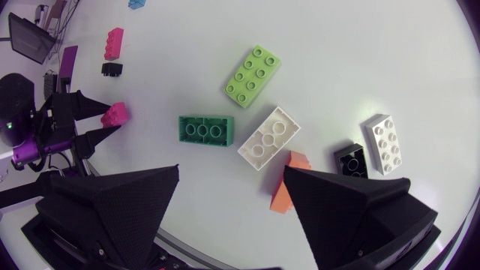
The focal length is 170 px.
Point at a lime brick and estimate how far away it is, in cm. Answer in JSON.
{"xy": [253, 73], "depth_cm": 16.8}
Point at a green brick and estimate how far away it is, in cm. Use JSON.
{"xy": [204, 129], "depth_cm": 19.6}
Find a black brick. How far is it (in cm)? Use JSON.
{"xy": [351, 159], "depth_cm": 14.3}
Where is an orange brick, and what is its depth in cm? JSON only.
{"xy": [282, 200], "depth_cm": 16.0}
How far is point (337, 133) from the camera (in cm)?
16.4
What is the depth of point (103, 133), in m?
0.20
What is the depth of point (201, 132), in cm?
19.2
